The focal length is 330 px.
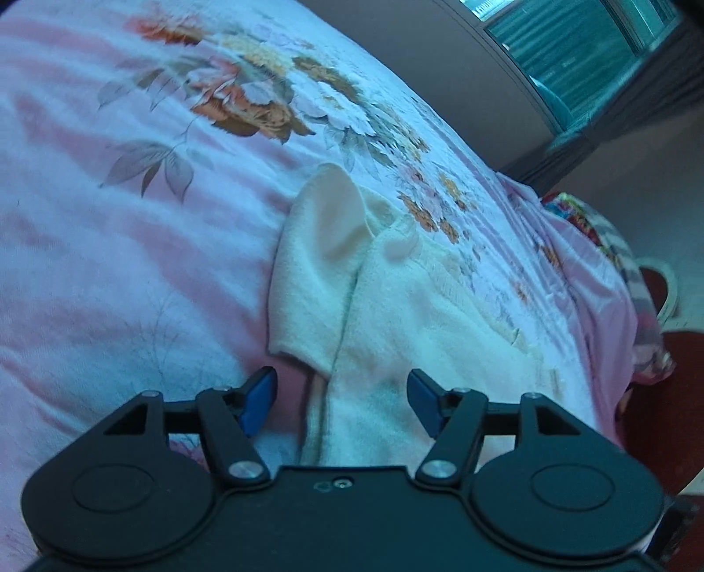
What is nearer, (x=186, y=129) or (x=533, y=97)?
(x=186, y=129)

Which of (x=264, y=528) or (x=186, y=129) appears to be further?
(x=186, y=129)

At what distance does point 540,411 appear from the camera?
8.3 centimetres

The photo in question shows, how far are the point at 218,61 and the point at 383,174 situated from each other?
0.212 m

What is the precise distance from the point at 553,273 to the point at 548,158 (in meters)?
1.114

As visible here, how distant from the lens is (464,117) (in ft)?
4.793

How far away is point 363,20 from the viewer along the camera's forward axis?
1.176m

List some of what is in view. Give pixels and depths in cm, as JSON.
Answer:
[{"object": "folded sleeve", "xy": [317, 247], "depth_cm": 18.9}]

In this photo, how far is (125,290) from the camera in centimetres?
11.9

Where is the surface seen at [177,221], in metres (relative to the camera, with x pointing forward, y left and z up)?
(0.152, 0.087, 0.040)

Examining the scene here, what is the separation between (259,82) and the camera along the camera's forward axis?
0.268 meters

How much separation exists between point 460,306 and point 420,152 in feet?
1.009

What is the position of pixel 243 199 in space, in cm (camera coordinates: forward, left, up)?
(18.8, 6.1, 6.0)

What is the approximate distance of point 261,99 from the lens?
0.256 metres

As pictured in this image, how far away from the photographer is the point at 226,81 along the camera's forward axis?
0.773 ft

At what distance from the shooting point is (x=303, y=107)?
0.973 feet

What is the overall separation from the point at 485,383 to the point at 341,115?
326mm
